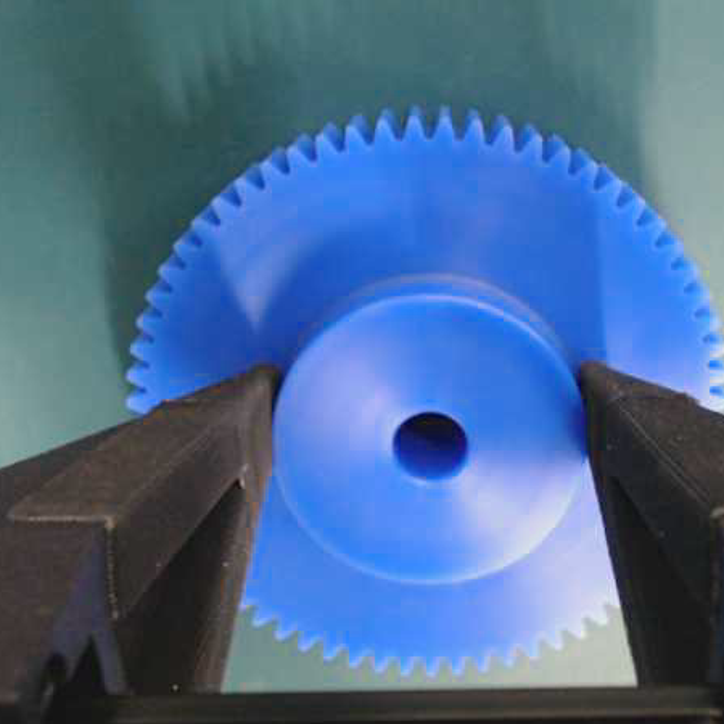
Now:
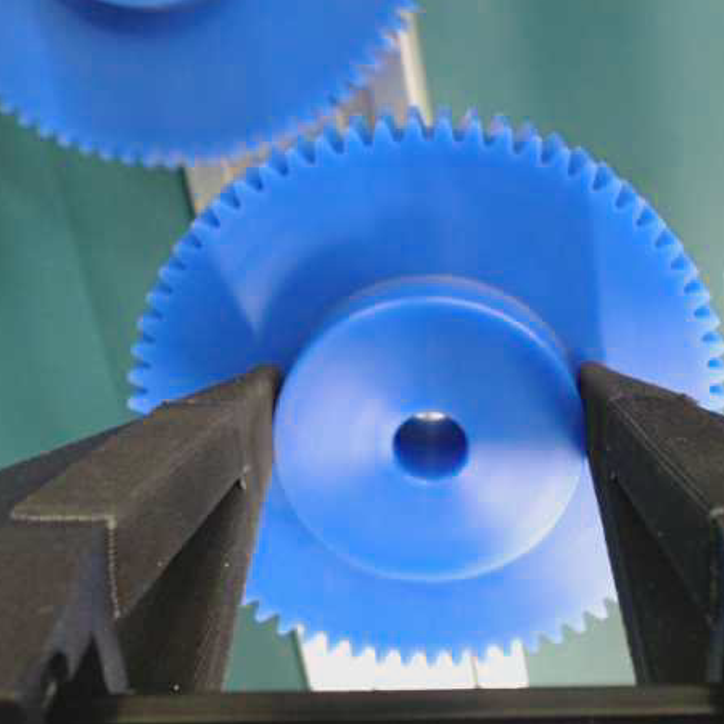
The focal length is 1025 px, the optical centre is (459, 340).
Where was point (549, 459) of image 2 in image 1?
moved
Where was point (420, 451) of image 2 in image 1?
moved
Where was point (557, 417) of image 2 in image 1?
moved
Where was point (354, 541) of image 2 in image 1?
moved
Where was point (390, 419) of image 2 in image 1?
moved
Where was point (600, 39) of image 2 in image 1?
out of view
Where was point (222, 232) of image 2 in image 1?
moved
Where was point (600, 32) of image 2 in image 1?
out of view
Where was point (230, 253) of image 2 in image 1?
moved
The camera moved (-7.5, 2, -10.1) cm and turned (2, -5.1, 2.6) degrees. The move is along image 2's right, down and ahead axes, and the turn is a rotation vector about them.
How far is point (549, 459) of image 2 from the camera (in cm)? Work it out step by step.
Same point in image 1: it moved, so can't triangulate
Estimated depth ≈ 15.7 cm
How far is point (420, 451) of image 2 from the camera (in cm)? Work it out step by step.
Same point in image 1: it moved, so can't triangulate
Estimated depth ≈ 16.1 cm
